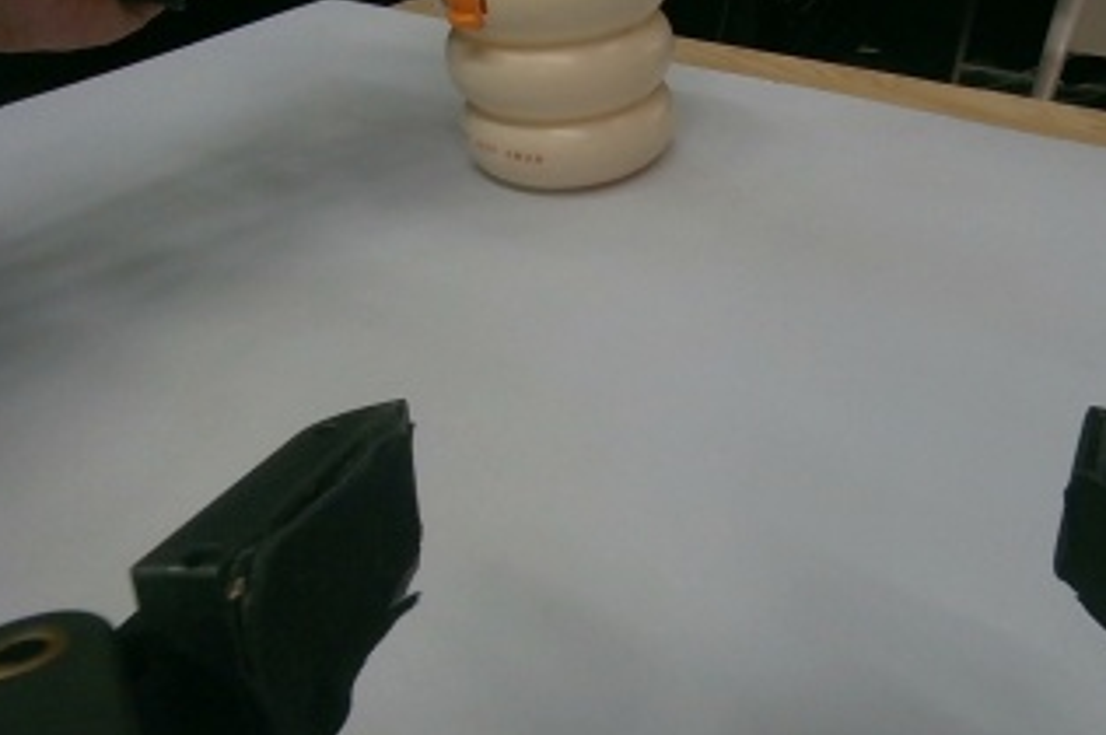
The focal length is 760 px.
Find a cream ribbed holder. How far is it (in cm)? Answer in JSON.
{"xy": [561, 43], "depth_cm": 30.4}
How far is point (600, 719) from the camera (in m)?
0.168
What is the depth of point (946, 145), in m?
0.366
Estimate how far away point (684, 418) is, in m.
0.236
